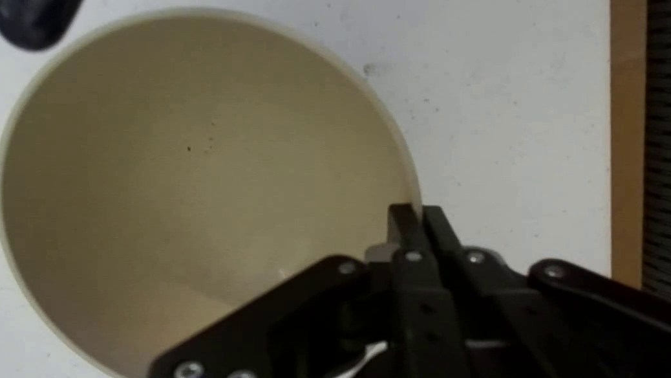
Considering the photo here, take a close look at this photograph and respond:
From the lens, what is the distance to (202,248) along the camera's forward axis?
0.218 metres

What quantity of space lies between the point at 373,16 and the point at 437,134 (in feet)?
0.204

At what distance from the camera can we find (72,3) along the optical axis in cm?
8.7

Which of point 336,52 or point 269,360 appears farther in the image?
point 336,52

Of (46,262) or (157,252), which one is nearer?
(46,262)

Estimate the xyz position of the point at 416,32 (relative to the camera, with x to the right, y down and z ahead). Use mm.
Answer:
(36, -70, 211)

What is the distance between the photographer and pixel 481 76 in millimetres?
217

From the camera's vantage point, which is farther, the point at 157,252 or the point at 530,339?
the point at 157,252

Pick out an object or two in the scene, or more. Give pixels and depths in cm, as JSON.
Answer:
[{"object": "tan bowl", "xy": [213, 174], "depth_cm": 20.9}]

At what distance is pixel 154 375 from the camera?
0.272ft

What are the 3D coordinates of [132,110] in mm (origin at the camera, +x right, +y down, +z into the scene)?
(-79, -30, 184)

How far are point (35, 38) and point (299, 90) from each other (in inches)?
4.10

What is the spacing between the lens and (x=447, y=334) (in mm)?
90

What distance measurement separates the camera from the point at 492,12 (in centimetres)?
20.8

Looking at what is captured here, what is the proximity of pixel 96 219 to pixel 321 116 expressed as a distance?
0.101 metres

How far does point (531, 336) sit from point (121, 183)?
16.8cm

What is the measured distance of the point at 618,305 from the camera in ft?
0.349

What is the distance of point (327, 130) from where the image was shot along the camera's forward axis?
0.190 meters
